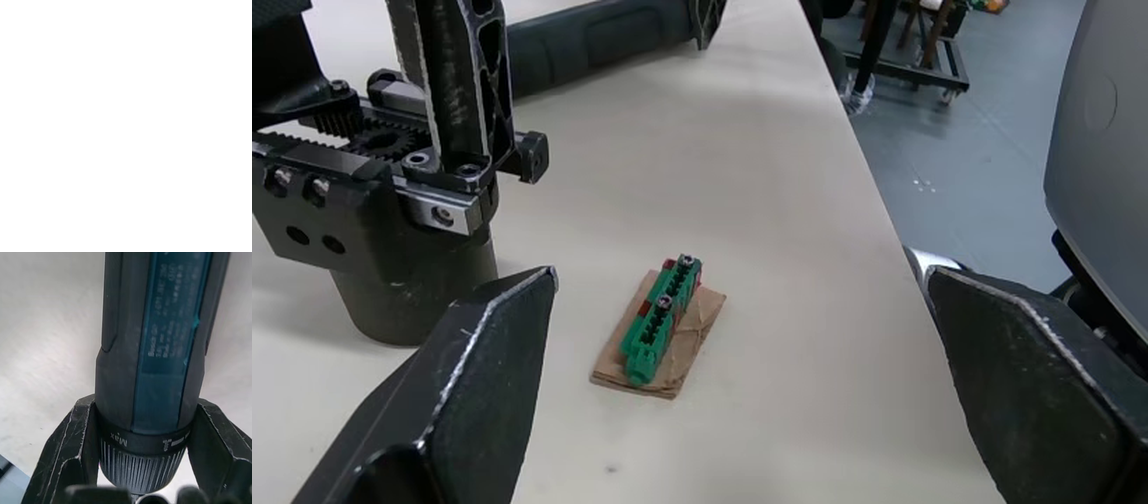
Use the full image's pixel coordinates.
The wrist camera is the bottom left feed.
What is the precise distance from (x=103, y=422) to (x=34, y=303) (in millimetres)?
59

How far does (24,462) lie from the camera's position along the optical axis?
138 mm

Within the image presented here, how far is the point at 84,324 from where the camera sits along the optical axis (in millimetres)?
90

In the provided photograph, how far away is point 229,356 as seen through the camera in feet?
0.287

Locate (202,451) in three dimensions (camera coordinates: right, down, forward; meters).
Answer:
(0.028, 0.027, 0.076)

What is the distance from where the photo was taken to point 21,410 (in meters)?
0.118

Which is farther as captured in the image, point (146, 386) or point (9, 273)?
point (9, 273)

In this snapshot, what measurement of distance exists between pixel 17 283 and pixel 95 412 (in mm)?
63

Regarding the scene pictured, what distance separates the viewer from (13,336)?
0.318 ft

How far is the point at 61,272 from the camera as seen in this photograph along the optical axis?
81 millimetres

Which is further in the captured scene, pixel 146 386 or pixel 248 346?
pixel 248 346

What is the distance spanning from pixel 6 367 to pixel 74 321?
0.046 meters

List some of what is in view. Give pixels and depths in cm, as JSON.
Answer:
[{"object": "dark navy pen-shaped electric screwdriver", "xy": [155, 357], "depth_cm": 5.7}]

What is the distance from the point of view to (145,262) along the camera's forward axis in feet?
0.167

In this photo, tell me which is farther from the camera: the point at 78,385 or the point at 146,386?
the point at 78,385

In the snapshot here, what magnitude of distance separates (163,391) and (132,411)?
12 millimetres

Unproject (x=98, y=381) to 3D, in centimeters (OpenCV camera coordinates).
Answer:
(-1.0, 0.2, 7.2)

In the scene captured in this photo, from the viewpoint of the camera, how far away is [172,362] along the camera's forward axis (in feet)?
0.191
